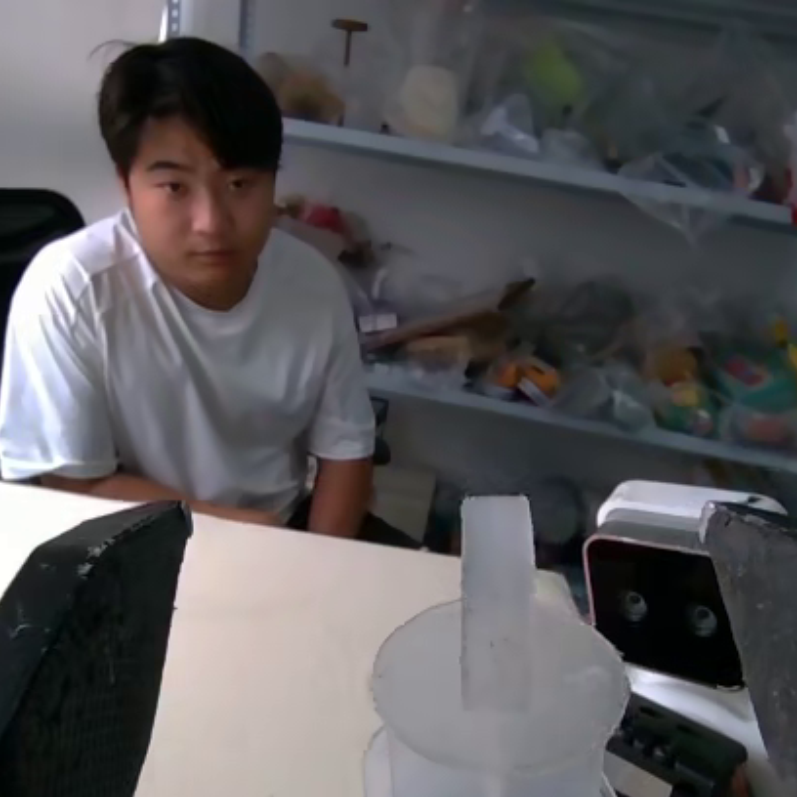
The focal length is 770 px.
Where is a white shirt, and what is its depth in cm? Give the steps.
Pixel: (127, 379)
Edges: (6, 338), (365, 384)
Size in pixels = √((365 − 6)² + (384 − 338)²) = 362 px
Actual size ≈ 46.5 cm
Depth = focal length × actual size ÷ size in pixels = 770 × 46.5 ÷ 362 = 98.9 cm
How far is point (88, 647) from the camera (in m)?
0.070
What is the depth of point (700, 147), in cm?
141.6
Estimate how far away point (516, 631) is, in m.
0.100
